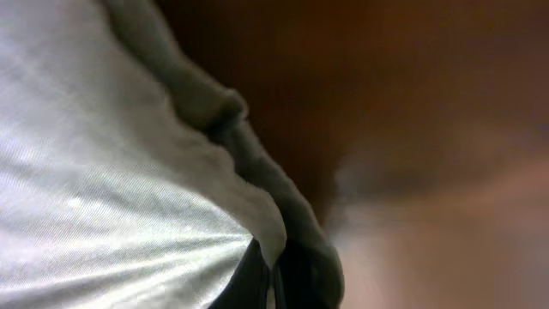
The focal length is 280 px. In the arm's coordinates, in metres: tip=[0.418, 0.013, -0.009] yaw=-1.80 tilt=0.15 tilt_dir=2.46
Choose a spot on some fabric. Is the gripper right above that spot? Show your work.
Fabric: pixel (134, 215)
Going straight down, the gripper lands at: (271, 253)
Offset right in the picture ≈ -0.044 m
Offset up in the picture ≈ 0.014 m
Picture right, in the arm's axes = (cos(yaw), sin(yaw)) = (cos(-1.80), sin(-1.80)) = (-0.227, -0.974)
Picture up, in the arm's axes = (-sin(yaw), cos(yaw)) = (0.974, -0.227)
Move = offset right × picture right + offset up × picture up = -0.044 × (-0.227, -0.974) + 0.014 × (0.974, -0.227) = (0.024, 0.040) m
New position = tip + move = (0.418, 0.013) + (0.024, 0.040) = (0.442, 0.053) m
Distance to move = √(0.024² + 0.040²) = 0.047 m
Lined up (within 0.02 m)? 0.047 ≥ 0.02, so no
